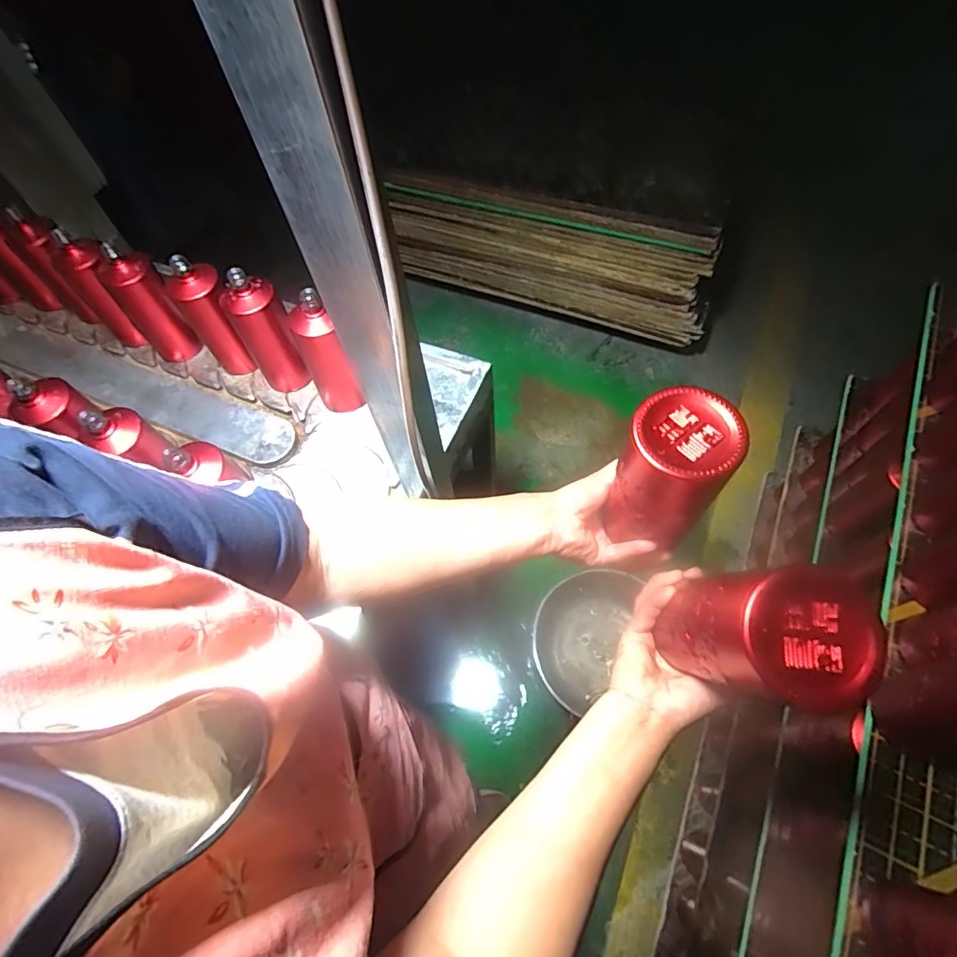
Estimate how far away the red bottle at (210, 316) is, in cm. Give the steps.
Endpoints: (180, 255), (231, 375)
Physical size ≈ 21.0 cm
Size in the image = √((231 − 180)² + (375 − 255)²) = 130 px
Focal length ≈ 520 px
Depth = focal length × physical size ÷ size in the image = 520 × 21.0 ÷ 130 = 84.0 cm
